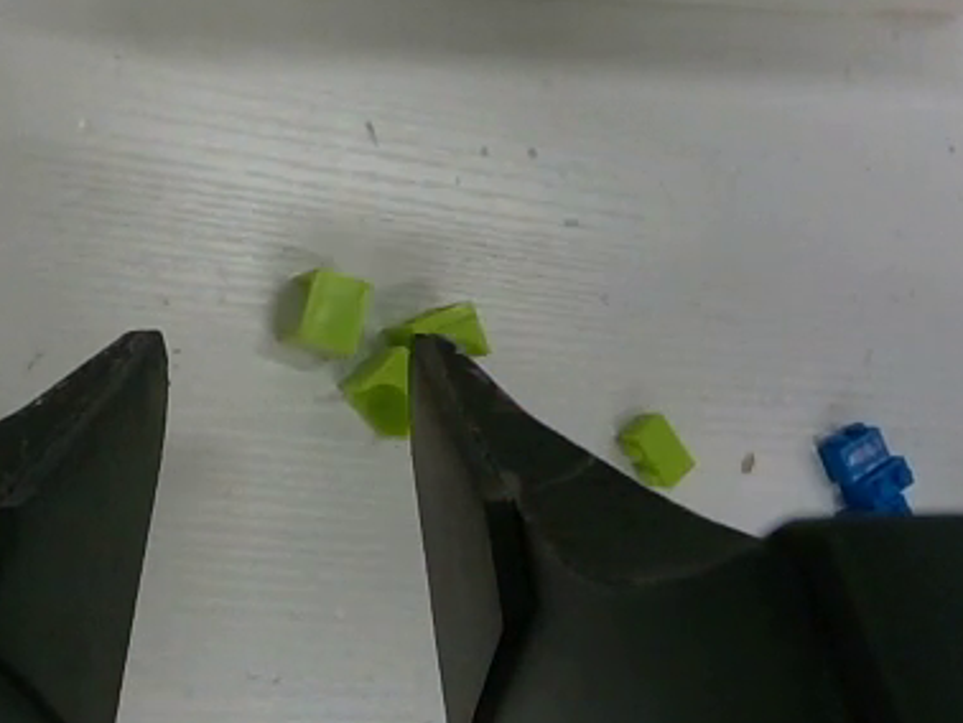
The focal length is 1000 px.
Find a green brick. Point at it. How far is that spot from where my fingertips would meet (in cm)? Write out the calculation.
Where the fingertips would meet: pixel (300, 354), depth ≈ 14.9 cm
Green brick: pixel (653, 446), depth ≈ 24.1 cm
Ahead = object depth - fingertip depth = 24.1 - 14.9 = 9.2 cm
Right of the fingertips ≈ 8.2 cm
Down from the fingertips ≈ 3.2 cm
Total distance = sqrt(ahead^2 + right^2 + down^2) = sqrt(9.2^2 + 8.2^2 + 3.2^2) = 12.7 cm
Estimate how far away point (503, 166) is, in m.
0.246
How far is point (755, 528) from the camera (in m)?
0.256
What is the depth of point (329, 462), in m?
0.219
